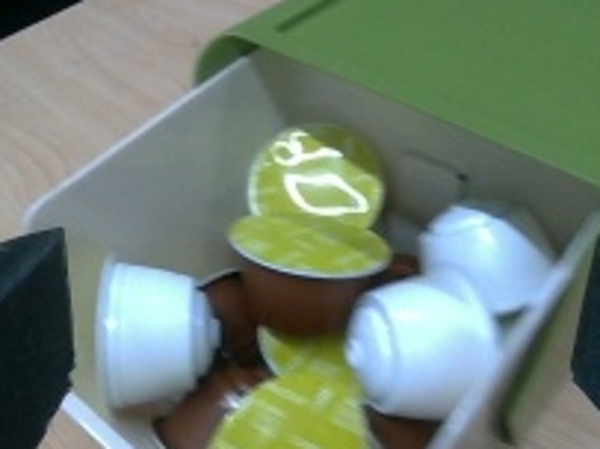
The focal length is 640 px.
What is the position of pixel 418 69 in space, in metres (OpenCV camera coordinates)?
(0.038, -0.050, 0.211)

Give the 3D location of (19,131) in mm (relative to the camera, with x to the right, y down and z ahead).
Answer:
(-186, -61, 414)

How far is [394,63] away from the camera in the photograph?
214mm

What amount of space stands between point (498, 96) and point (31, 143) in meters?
0.311

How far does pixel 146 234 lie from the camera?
0.763ft

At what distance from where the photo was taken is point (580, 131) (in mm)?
182

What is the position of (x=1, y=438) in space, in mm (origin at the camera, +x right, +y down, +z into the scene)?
(-34, 24, 70)

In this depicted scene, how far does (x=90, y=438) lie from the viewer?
255 mm

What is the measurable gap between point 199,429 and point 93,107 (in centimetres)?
29.2

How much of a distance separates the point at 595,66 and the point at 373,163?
83 mm

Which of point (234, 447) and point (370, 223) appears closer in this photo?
point (234, 447)

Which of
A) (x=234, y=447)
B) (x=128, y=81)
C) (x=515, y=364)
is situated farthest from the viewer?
(x=128, y=81)

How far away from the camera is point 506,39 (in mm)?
223

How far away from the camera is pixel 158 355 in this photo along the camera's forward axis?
0.194 meters

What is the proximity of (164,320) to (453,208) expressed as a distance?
0.347 feet

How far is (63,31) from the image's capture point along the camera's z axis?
1.685 ft

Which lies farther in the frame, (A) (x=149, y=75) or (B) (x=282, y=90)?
(A) (x=149, y=75)

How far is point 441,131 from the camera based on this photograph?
0.236 meters

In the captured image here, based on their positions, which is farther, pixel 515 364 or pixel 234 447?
pixel 234 447

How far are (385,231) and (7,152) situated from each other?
0.259 metres

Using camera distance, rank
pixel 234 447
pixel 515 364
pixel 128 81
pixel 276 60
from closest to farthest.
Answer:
pixel 515 364, pixel 234 447, pixel 276 60, pixel 128 81

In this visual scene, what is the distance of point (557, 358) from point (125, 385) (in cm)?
13.8

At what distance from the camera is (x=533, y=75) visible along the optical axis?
0.206m
